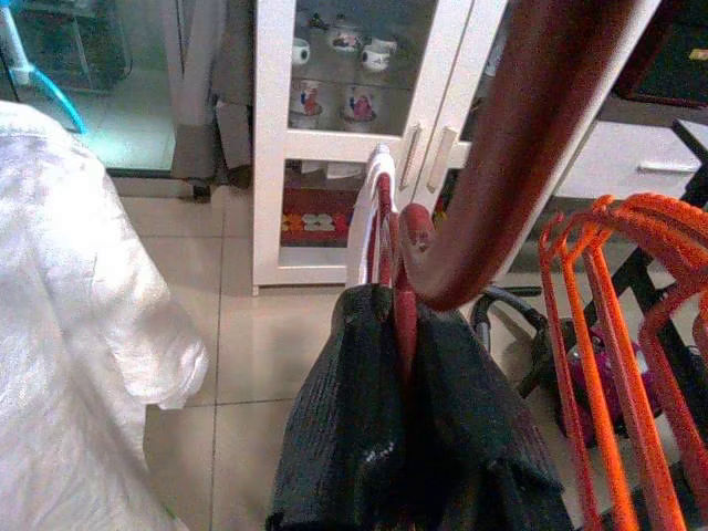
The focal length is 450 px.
Input: Now find how far point <433, 66> is from point <273, 120>. (Unit: centimeters) A rough figure will do. Number only.
Output: 30
Input: Now find how far point <321, 361> is from point <230, 281>. (Unit: centimeters) A rough figure will do. Number only.
Output: 110
Input: Now find how far point <191, 82> is from point <236, 273>. (Unit: centimeters) A rough figure will do. Number only.
Output: 46
Input: Point <230, 281> is how far from the camera? (Unit: centimeters) A rough figure will do. Number only.
Output: 112
Input: how far away is point <273, 120> from the camera in this shot
(Unit: centimeters) A rough figure will do. Number only.
Output: 82
Input: What depth does the camera see point <191, 82> at? (Unit: centimeters) A rough figure will do. Number only.
Output: 99
Input: Judge whether point <433, 66> lies more than 40 cm away from the camera. Answer yes or no.
Output: Yes
Input: What distance is point <321, 361> from the camera at? (Unit: centimeters) A rough figure will do. Number only.
Output: 7
